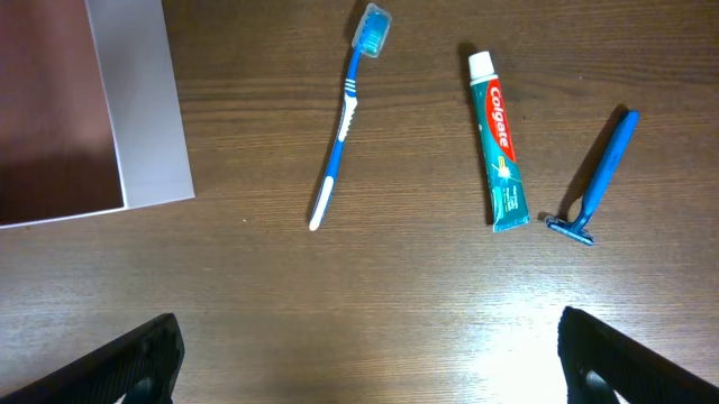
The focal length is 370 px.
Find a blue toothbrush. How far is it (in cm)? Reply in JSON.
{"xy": [371, 35], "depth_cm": 29.5}
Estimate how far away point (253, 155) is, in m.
0.321
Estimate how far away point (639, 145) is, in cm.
30.4
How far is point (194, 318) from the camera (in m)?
0.339
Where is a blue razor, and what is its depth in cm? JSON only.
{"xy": [573, 230], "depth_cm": 30.3}
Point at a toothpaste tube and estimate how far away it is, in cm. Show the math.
Location: (500, 157)
Opposite edges: (484, 51), (512, 227)
Apparent size = sqrt((512 - 484)**2 + (227 - 51)**2) = 178 px
Physical size ~ 14.5 cm
Depth = focal length * physical size / apparent size = 370 * 14.5 / 178 = 30.1 cm
